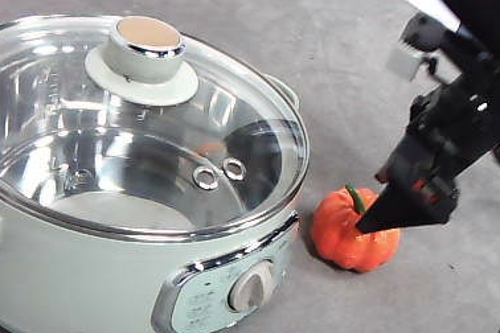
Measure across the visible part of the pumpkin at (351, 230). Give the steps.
Real span ≈ 7.8 cm
Edge pixels: (328, 194), (375, 266)
Span in pixels = √((375 − 328)² + (266 − 194)²) = 86 px
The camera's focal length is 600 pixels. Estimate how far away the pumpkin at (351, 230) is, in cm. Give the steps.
Depth = focal length × real span ÷ span in pixels = 600 × 7.8 ÷ 86 = 54.4 cm
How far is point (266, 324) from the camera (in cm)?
48.3
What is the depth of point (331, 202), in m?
0.545
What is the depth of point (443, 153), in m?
0.467
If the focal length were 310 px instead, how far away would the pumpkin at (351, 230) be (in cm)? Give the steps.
Depth = focal length × real span ÷ span in pixels = 310 × 7.8 ÷ 86 = 28.1 cm
